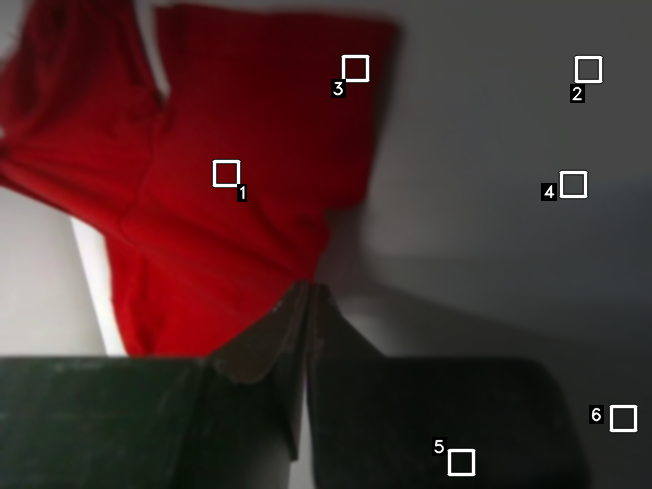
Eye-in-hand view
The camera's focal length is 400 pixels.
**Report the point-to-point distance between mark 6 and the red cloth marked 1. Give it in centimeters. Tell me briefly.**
That's roughly 18.9 centimeters.

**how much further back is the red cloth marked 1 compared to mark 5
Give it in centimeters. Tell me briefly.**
About 18.2 centimeters.

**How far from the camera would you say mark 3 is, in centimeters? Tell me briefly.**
Roughly 14.3 centimeters from the viewpoint.

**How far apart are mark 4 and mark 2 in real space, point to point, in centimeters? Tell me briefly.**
roughly 2.7 centimeters

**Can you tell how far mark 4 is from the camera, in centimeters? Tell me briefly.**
Depth: 10.0 centimeters.

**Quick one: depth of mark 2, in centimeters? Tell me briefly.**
Roughly 9.2 centimeters from the viewpoint.

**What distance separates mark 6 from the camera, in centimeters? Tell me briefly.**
10.4 centimeters, roughly.

